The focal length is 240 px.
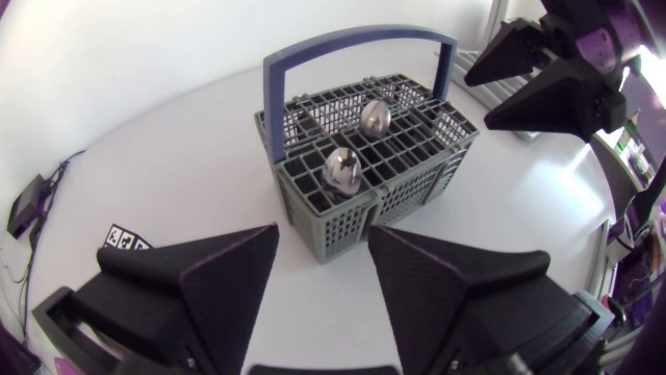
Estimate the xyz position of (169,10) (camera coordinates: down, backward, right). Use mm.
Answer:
(-364, -362, -353)

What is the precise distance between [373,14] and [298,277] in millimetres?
783

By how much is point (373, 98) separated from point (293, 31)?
0.455m

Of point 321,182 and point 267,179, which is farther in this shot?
point 267,179

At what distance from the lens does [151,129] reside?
0.430 meters

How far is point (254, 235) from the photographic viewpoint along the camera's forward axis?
8.2cm

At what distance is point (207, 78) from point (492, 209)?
0.688 meters

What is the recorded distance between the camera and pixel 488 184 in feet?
1.064

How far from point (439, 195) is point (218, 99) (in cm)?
48.7

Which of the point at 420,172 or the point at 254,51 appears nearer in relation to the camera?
the point at 420,172

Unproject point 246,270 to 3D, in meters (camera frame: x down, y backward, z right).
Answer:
(0.035, -0.073, -0.027)

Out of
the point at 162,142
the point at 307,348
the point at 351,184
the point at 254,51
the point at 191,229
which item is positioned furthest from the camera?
the point at 254,51

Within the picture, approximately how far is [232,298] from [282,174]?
0.440ft

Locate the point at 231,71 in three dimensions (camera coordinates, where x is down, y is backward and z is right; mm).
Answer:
(-266, -565, -247)

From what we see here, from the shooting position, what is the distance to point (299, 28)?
1.899ft

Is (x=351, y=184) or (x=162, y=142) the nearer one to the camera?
(x=351, y=184)

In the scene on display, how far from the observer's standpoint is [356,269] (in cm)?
25.2

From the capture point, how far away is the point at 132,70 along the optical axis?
1.304 ft

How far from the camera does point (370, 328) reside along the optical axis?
0.206 meters

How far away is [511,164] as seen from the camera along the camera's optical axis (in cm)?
35.3

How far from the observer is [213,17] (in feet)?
1.436

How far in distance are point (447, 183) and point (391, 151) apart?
15.0cm

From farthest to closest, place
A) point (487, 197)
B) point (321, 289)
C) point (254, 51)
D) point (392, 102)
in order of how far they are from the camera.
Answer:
point (254, 51) → point (487, 197) → point (392, 102) → point (321, 289)
